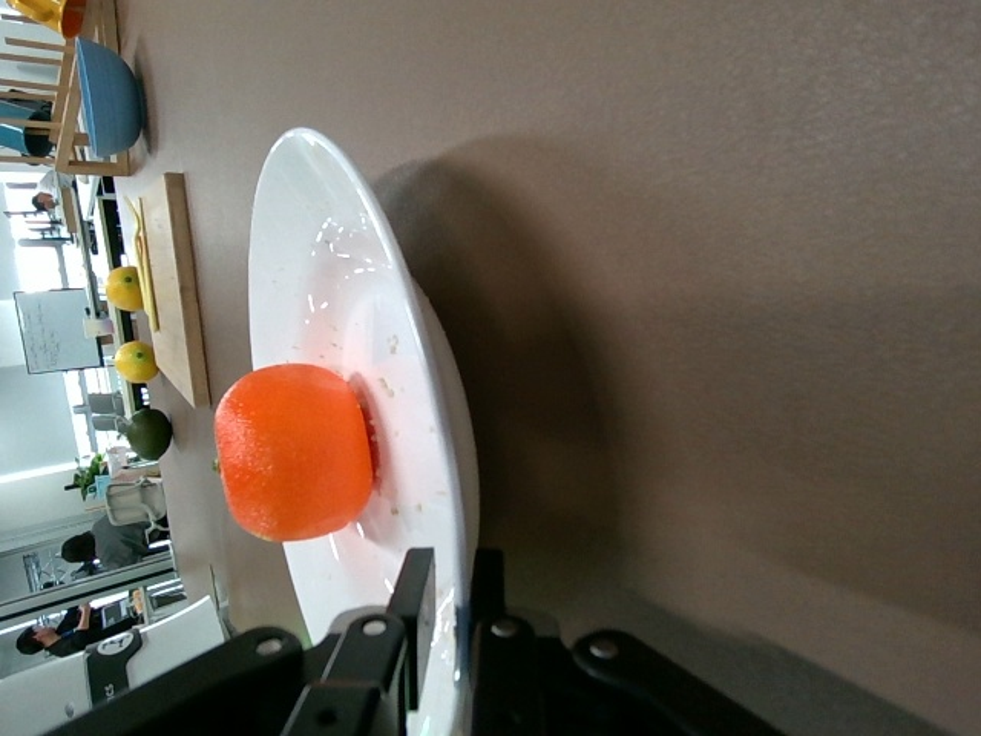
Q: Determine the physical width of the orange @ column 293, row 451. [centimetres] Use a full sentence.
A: The true width of the orange @ column 293, row 451 is 5.9 cm.
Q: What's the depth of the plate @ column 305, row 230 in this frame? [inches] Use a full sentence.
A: The distance from the camera to the plate @ column 305, row 230 is 9.1 in.
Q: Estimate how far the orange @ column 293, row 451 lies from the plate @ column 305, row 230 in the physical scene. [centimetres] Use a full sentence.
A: The plate @ column 305, row 230 and the orange @ column 293, row 451 sit about 8.6 cm from each other.
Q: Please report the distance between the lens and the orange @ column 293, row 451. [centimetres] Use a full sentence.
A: The range from the camera to the orange @ column 293, row 451 is 21.0 cm.
